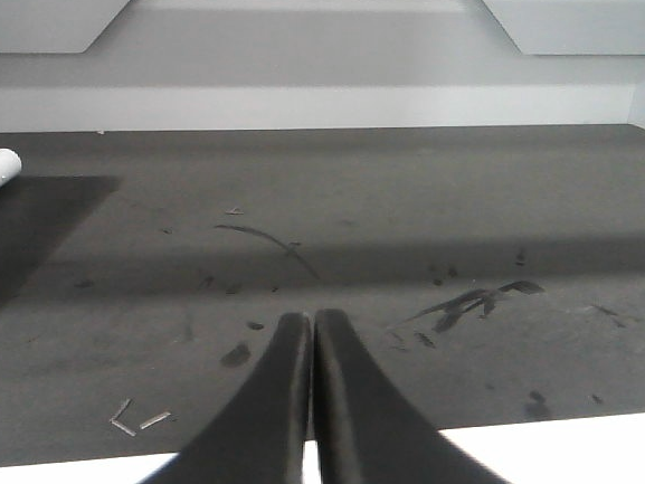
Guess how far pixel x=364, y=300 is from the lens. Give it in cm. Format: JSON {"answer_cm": 46.4}
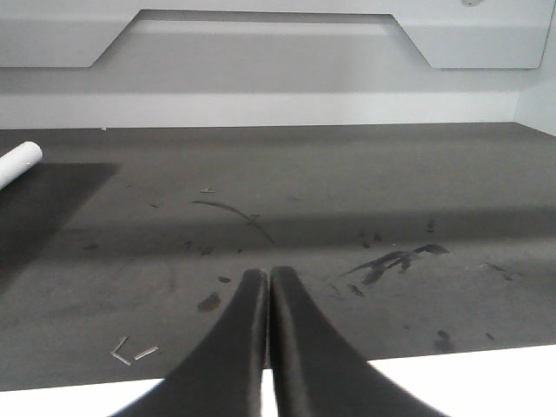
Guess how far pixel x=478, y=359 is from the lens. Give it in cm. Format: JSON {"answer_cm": 30.4}
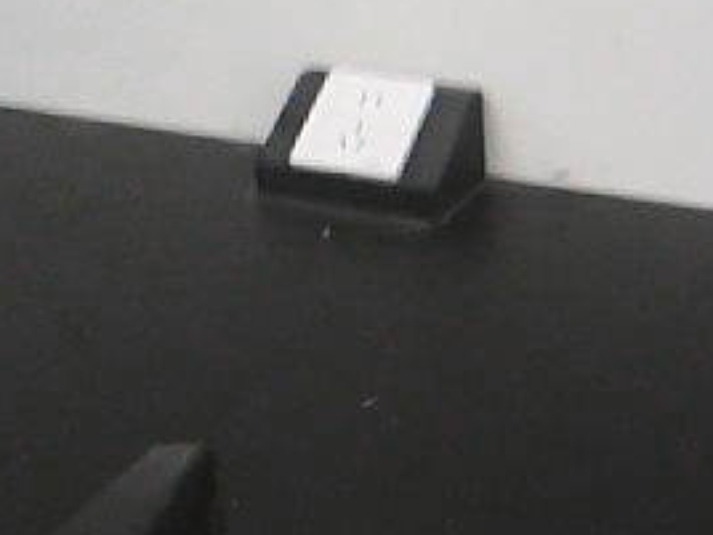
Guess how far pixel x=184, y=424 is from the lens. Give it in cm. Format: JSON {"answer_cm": 71.3}
